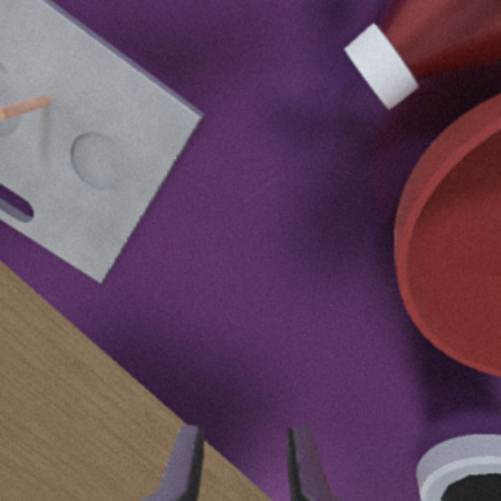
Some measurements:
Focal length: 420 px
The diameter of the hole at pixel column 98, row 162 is 0.033 m.
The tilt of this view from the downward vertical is 30 degrees.
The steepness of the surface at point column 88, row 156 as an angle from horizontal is 0 degrees.
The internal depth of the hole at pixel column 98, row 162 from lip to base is 0.003 m.
